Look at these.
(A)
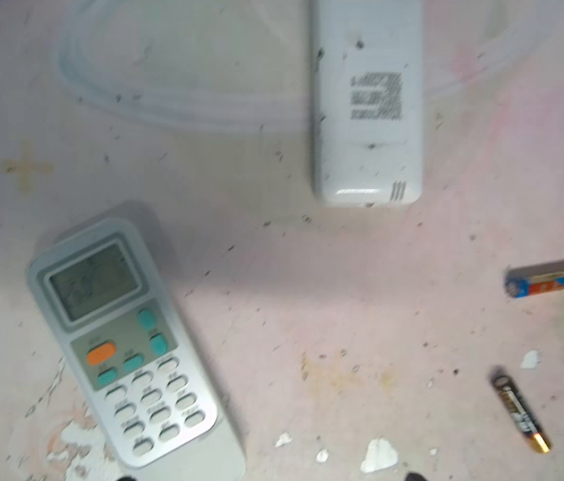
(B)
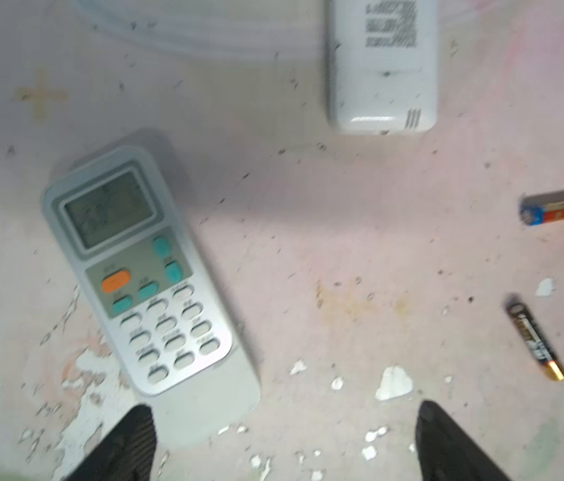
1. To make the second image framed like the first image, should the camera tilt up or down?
Up.
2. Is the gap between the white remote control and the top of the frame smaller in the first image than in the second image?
No.
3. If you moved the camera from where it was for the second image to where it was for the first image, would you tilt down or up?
Up.
